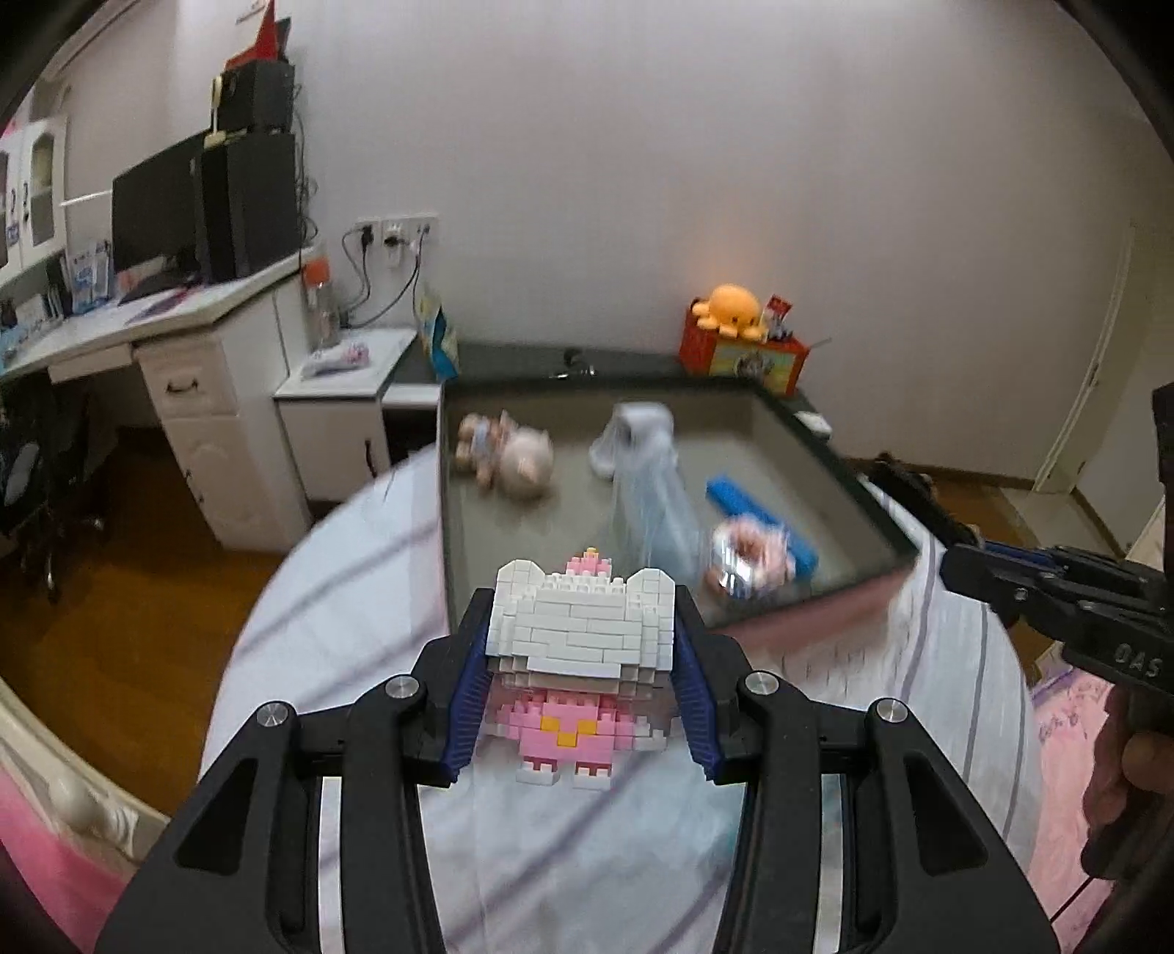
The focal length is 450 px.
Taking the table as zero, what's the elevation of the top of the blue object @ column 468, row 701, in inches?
5.4 inches
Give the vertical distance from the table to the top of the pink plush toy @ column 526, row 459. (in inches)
1.8 inches
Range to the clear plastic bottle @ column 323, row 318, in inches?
41.9 inches
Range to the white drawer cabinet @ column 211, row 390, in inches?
29.2 inches
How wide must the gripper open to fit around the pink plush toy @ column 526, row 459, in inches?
1.4 inches
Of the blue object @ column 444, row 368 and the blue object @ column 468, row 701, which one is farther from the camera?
the blue object @ column 444, row 368
